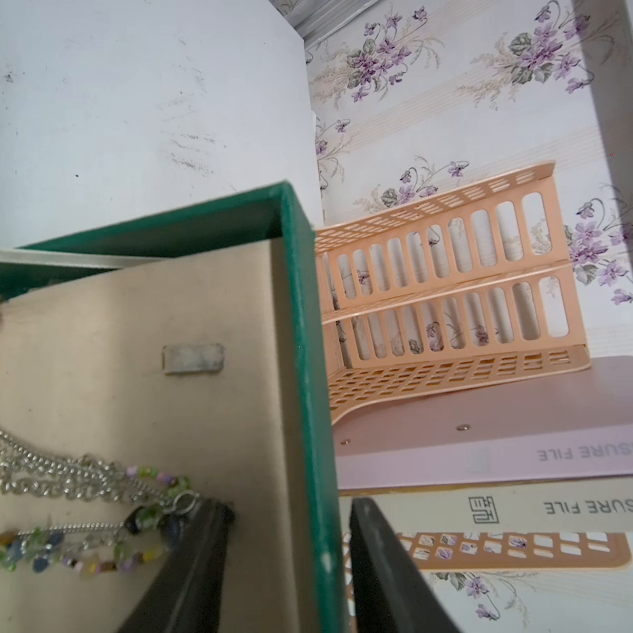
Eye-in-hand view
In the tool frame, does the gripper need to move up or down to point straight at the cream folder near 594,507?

down

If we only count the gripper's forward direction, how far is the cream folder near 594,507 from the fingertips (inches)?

2.0

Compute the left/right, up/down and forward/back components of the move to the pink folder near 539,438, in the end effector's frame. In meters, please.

right by 0.131, then down by 0.047, then forward by 0.075

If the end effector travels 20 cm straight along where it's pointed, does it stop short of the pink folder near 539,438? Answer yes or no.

No.

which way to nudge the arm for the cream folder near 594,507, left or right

right

